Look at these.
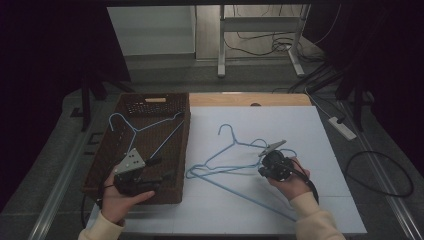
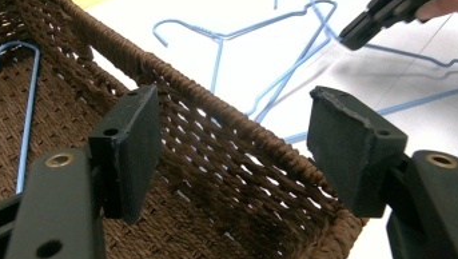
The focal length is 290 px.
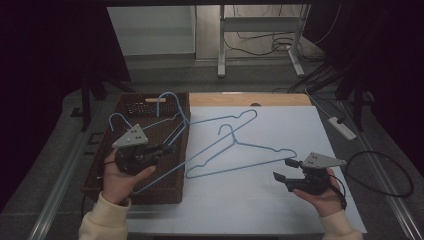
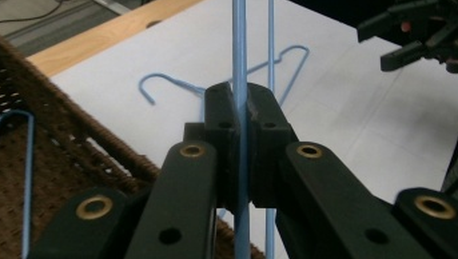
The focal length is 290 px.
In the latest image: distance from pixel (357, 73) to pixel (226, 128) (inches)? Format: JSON {"answer_in": 18.2}
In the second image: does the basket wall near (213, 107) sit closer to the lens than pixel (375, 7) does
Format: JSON {"answer": true}
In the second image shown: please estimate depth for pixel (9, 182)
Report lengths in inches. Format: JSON {"answer_in": 9.0}
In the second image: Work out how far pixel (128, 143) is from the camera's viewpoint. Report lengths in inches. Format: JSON {"answer_in": 3.1}
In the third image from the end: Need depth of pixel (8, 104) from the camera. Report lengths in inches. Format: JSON {"answer_in": 11.0}
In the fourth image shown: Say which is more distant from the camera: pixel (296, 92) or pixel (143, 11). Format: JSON {"answer": "pixel (143, 11)"}
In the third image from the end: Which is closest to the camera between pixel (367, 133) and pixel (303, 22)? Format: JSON {"answer": "pixel (367, 133)"}
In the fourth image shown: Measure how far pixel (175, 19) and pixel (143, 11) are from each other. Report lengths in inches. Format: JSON {"answer_in": 3.8}
